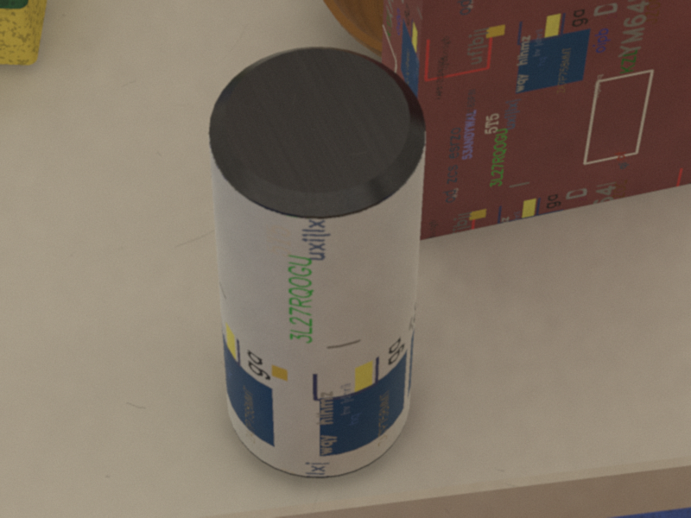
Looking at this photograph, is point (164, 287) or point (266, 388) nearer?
point (266, 388)

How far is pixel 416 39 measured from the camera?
1.967ft

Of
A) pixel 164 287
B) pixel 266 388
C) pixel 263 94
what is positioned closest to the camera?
pixel 263 94

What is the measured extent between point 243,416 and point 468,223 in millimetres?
105

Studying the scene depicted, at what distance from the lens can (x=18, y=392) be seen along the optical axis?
0.641 metres

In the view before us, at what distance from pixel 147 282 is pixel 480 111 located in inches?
4.59

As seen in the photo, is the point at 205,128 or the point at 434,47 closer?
the point at 434,47

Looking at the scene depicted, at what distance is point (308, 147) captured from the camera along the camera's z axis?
1.721ft

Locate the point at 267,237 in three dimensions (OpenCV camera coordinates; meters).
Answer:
(-0.019, -0.005, 0.530)

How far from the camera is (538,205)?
26.55 inches

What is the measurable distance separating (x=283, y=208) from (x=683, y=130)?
0.187m

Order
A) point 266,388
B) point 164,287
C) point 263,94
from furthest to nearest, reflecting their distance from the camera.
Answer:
point 164,287 > point 266,388 > point 263,94

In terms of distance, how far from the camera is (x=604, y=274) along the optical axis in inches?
26.26

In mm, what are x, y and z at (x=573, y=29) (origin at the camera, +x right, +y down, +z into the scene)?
(64, -64, 608)

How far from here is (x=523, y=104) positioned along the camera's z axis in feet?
2.067

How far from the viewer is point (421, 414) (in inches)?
25.12

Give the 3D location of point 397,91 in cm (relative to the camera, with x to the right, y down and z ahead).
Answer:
(1.3, -4.1, 53.5)

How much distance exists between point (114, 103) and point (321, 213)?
203 millimetres

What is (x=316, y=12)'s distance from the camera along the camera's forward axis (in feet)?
2.386

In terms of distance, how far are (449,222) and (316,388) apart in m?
0.107

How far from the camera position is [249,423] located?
612 millimetres

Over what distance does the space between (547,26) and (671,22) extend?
39mm

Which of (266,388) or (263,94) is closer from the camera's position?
(263,94)
